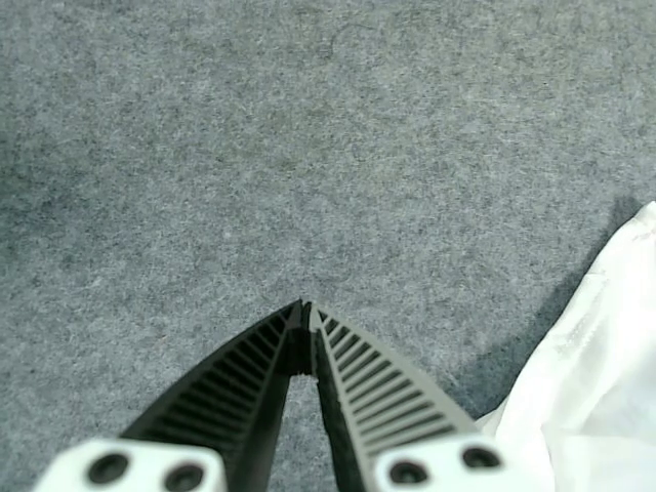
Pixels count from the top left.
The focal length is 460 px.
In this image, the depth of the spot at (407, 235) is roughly 259 mm.
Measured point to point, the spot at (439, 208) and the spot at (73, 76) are 208 mm apart.
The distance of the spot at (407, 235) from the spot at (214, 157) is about 113 mm.
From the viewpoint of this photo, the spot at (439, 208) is 265 mm away.
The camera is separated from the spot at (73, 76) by 241 mm.
